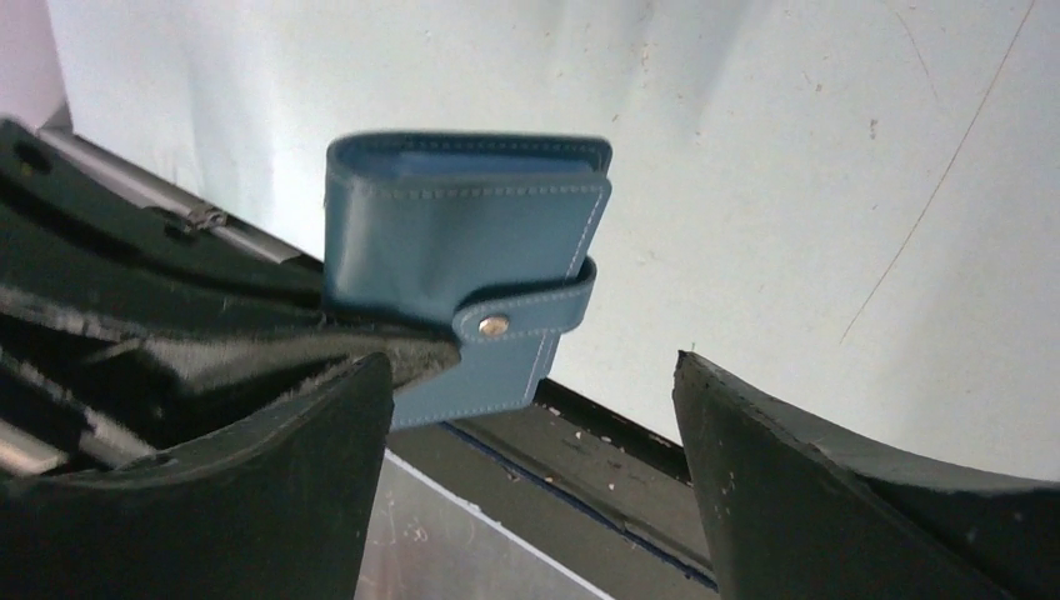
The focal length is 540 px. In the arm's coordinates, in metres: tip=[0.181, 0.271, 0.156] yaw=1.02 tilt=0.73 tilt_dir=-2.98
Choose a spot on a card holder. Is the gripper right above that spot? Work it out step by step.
Card holder: at (465, 211)
Going straight down, the gripper lands at: (590, 320)
Offset right in the image ≈ -0.016 m
Offset up in the image ≈ 0.042 m
Image right, in the arm's axes = (cos(yaw), sin(yaw)) = (cos(1.02), sin(1.02)) = (0.523, 0.852)
Image up, in the arm's axes = (-sin(yaw), cos(yaw)) = (-0.852, 0.523)
Move = offset right × image right + offset up × image up = -0.016 × (0.523, 0.852) + 0.042 × (-0.852, 0.523) = (-0.044, 0.008) m
Target = tip + move = (0.181, 0.271) + (-0.044, 0.008) = (0.137, 0.279) m
Distance to move = √((-0.044)² + 0.008²) = 0.045 m
Lined up (within 0.02 m)? 0.045 ≥ 0.02, so no
